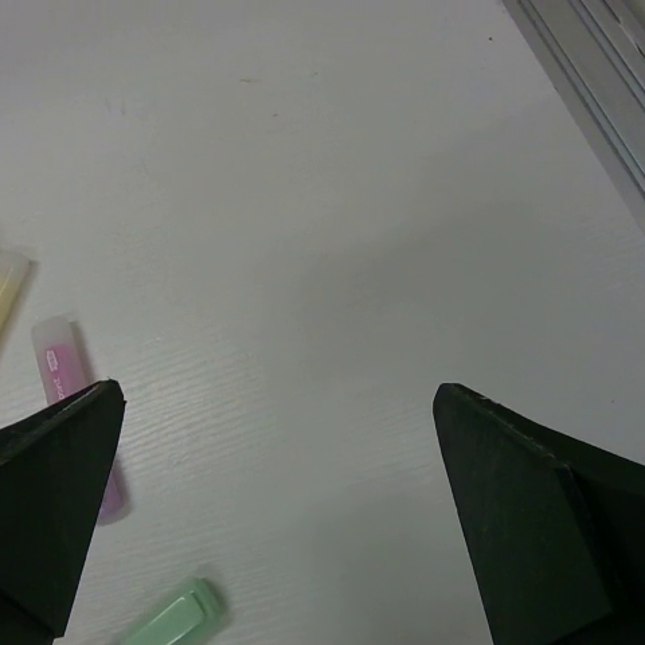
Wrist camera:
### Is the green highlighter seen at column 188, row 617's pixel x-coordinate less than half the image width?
yes

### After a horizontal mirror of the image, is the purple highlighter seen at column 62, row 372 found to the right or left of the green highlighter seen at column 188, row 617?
right

